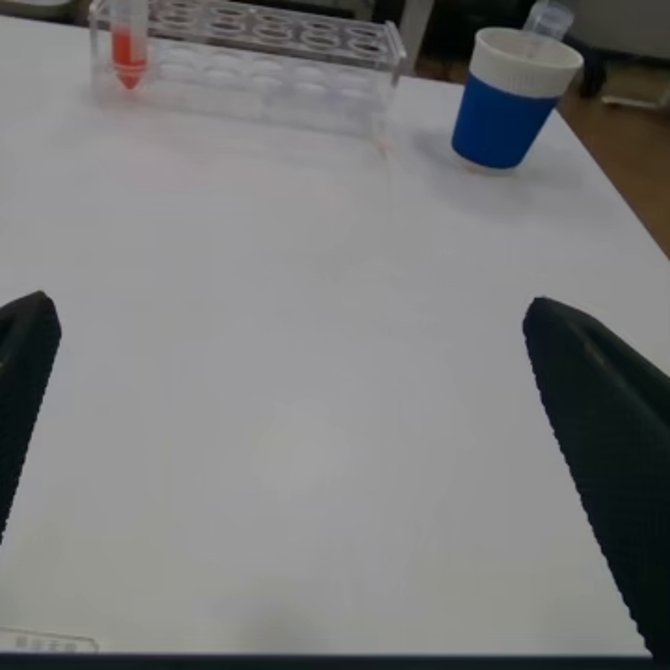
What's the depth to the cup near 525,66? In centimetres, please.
41.6
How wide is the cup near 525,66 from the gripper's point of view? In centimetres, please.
6.5
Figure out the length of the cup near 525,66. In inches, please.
4.0
